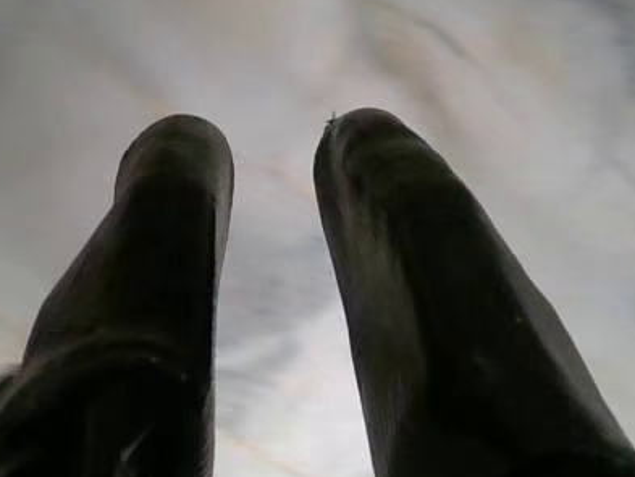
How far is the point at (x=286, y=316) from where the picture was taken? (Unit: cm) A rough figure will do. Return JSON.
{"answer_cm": 63}

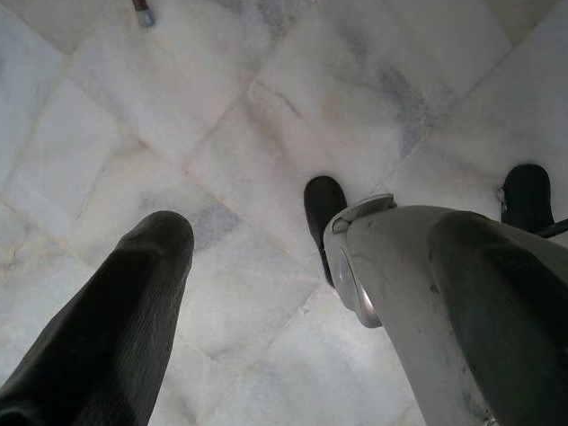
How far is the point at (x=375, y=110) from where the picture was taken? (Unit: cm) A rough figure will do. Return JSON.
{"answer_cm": 58}

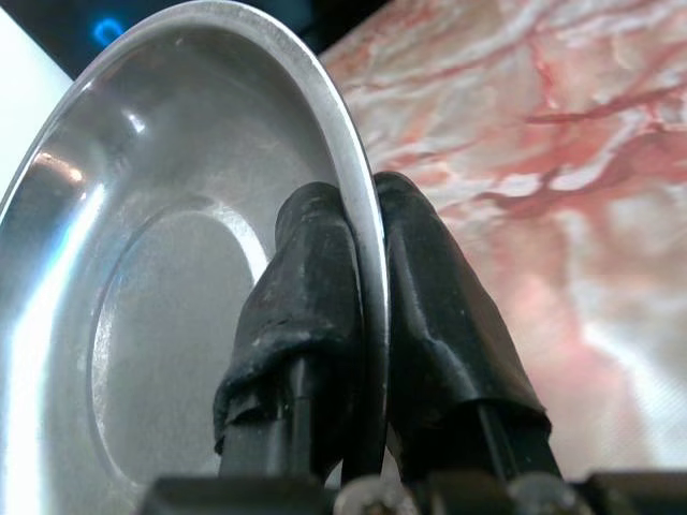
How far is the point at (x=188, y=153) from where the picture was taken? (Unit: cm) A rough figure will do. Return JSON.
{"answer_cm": 16}

